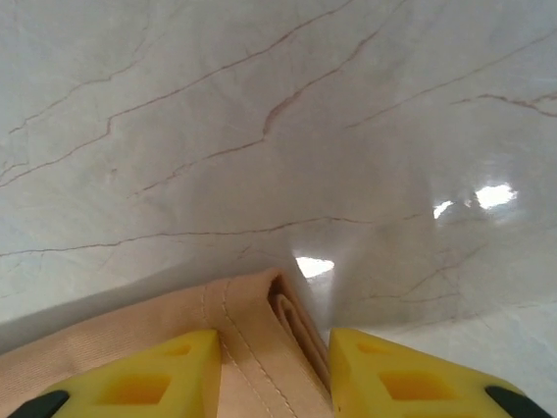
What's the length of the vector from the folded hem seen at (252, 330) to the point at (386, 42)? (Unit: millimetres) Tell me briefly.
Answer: Around 66 mm.
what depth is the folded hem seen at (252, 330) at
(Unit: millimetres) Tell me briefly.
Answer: Its depth is about 89 mm.
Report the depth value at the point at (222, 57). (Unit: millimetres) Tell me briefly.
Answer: 75 mm or so.
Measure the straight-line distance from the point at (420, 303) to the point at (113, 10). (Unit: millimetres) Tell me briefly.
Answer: About 93 mm.
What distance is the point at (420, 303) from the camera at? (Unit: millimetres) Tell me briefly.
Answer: About 95 mm.
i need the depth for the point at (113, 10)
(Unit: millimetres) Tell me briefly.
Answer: Roughly 73 mm.
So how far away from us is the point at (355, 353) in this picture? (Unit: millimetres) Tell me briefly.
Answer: 76 mm.
